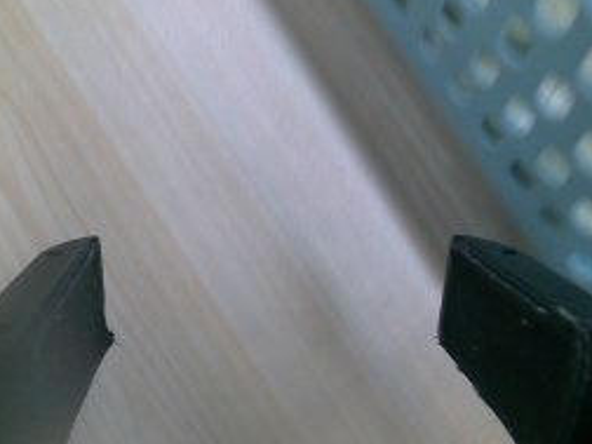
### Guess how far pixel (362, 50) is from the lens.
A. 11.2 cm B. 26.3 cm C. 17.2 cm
C.

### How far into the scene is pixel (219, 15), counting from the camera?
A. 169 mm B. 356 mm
A.

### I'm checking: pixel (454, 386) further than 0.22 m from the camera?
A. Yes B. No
B.

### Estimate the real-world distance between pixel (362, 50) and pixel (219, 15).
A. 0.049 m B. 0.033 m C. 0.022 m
A.

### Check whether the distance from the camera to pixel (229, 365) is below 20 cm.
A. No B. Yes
B.

